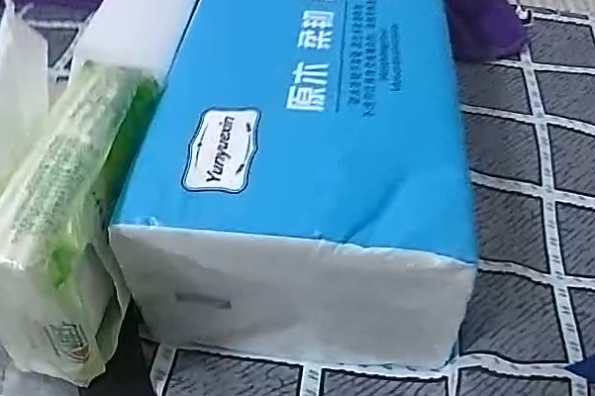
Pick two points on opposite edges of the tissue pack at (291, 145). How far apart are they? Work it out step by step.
True size ~ 8.2 cm
Edge pixels: (150, 127), (467, 169)
Size in pixels = sqrt((467 - 150)**2 + (169 - 127)**2) = 320 px
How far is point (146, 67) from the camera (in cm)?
17.2
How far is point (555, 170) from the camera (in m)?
0.223
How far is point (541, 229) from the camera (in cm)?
20.8
